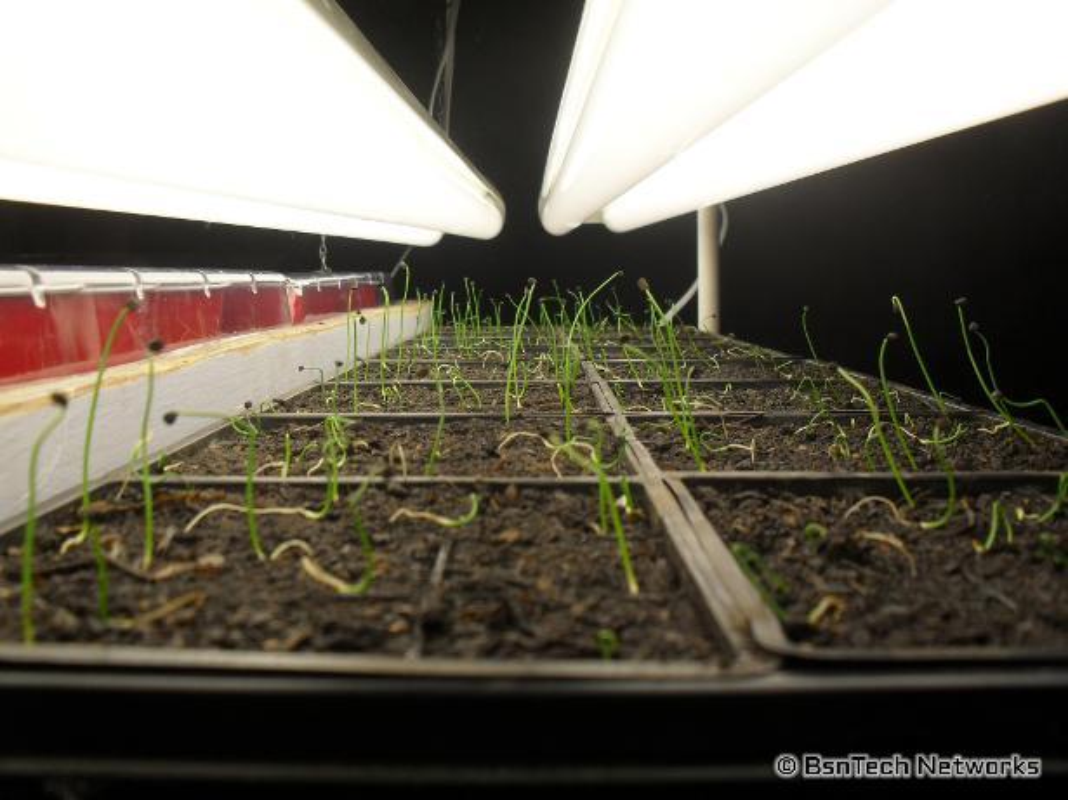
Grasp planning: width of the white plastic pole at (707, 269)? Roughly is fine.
0.02 metres.
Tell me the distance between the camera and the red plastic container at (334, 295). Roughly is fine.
0.85 metres.
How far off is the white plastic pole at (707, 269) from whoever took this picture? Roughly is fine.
1.05 metres.
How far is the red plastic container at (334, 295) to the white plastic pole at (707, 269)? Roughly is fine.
0.39 metres.
